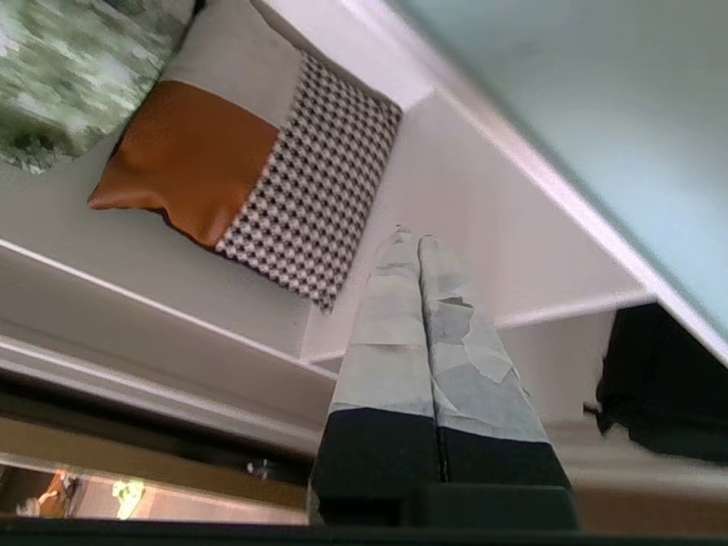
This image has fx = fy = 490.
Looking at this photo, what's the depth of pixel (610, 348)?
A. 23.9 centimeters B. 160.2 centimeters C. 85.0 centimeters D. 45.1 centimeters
C.
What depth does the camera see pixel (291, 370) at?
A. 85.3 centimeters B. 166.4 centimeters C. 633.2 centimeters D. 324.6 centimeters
A.
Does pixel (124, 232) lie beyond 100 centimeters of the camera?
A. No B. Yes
A.
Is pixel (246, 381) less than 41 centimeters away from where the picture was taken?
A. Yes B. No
B.
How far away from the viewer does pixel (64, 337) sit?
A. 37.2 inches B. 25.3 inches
B.
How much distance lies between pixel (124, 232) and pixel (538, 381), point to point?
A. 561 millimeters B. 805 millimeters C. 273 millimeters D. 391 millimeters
B.
